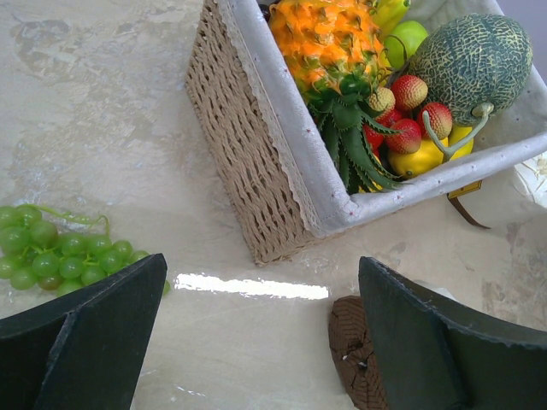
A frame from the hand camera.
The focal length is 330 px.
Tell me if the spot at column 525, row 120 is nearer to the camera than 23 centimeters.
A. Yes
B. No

B. No

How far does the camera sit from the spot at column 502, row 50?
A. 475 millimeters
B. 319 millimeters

B. 319 millimeters

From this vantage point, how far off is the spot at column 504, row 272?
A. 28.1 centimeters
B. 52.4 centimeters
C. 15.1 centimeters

B. 52.4 centimeters

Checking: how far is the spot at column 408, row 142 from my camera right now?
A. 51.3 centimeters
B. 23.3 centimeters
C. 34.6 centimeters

C. 34.6 centimeters

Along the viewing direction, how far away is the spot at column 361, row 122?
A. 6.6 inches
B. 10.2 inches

B. 10.2 inches

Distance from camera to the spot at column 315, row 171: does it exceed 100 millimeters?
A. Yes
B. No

A. Yes

